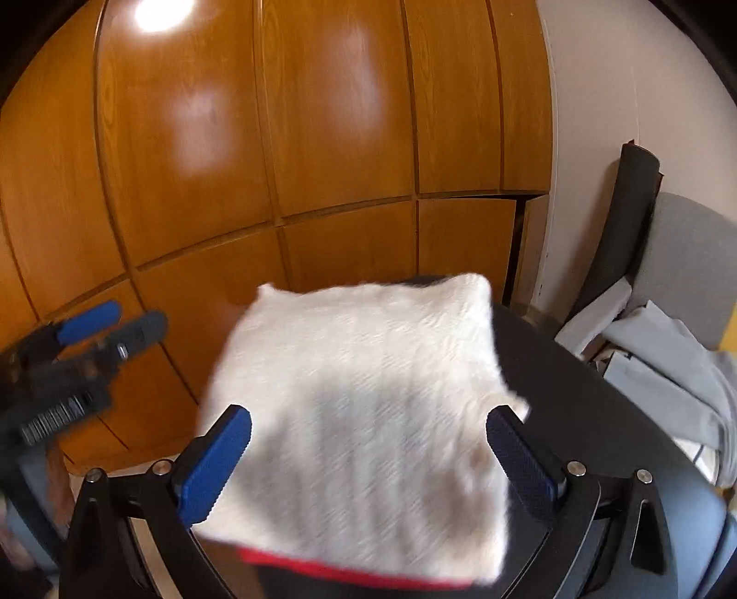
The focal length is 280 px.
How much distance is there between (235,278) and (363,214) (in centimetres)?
34.9

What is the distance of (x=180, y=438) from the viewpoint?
741 mm

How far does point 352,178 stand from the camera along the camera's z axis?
2.034 feet

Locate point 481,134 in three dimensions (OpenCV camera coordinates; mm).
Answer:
(364, -606, 709)

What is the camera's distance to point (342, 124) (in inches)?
21.21

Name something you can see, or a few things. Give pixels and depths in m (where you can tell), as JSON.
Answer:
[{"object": "grey chair", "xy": [691, 258]}, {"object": "wooden panels", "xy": [277, 138], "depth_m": 0.494}]

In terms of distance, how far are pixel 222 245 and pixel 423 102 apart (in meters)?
0.628

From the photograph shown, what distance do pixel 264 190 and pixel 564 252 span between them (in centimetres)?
123.0

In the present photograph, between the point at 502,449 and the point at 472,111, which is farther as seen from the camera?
the point at 472,111

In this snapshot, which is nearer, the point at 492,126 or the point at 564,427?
the point at 564,427

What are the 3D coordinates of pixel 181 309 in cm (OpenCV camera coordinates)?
(-44.2, -3.4, 57.2)

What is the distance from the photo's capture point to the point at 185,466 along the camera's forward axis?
6.7 cm

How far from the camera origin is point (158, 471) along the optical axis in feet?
0.199

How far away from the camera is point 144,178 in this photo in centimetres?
39.5

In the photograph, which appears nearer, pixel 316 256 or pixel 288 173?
pixel 288 173

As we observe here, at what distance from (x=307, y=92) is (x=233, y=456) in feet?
2.224

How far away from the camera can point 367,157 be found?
1.998 ft

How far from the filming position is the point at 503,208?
870 mm
